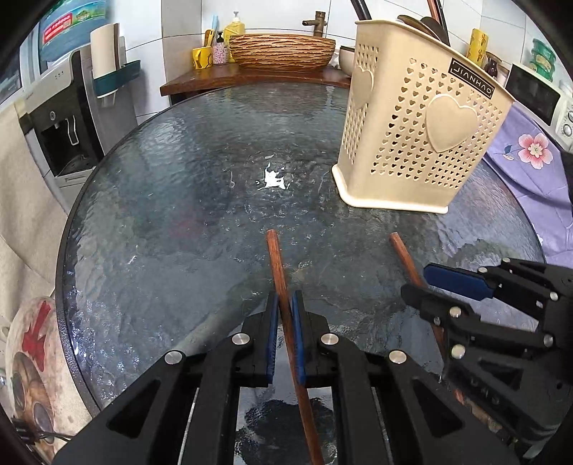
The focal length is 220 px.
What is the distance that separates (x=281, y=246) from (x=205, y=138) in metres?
0.196

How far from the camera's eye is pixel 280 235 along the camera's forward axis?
16.4cm

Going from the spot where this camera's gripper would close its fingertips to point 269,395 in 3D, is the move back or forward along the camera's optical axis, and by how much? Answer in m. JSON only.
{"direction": "back", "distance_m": 0.033}

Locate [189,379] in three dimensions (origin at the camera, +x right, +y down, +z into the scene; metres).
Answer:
(-0.034, 0.049, 0.060)

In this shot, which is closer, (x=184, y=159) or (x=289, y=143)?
(x=184, y=159)

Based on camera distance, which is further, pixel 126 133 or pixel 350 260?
pixel 126 133

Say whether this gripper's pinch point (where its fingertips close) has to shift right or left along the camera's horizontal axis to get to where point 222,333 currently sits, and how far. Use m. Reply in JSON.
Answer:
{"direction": "left", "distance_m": 0.037}

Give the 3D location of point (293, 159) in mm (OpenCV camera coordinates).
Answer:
(8, -87, 227)

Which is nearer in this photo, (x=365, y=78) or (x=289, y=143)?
(x=365, y=78)

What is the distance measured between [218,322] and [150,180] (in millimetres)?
171

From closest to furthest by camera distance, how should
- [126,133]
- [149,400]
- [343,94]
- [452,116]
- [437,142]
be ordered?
[149,400], [452,116], [437,142], [343,94], [126,133]

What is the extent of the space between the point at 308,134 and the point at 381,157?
154 millimetres

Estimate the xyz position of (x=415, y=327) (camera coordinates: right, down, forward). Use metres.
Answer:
(0.089, 0.060, 0.124)

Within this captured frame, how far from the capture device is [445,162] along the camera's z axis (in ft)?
0.470

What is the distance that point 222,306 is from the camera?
0.128m

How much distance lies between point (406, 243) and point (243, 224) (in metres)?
0.137

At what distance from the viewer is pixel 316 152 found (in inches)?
9.41

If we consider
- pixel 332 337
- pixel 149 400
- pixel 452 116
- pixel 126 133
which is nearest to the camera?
pixel 149 400

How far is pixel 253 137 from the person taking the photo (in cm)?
25.4

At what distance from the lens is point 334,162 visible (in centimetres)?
22.9

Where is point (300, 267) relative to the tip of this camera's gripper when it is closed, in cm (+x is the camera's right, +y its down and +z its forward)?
(1.0, -1.7, 1.8)

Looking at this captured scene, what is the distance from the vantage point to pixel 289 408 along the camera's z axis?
94 millimetres

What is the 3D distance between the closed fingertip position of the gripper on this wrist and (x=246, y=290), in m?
0.025

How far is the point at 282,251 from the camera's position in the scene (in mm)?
155

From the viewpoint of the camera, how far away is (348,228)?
0.173 m

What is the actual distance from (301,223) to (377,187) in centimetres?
7.2

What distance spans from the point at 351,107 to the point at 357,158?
0.152 feet
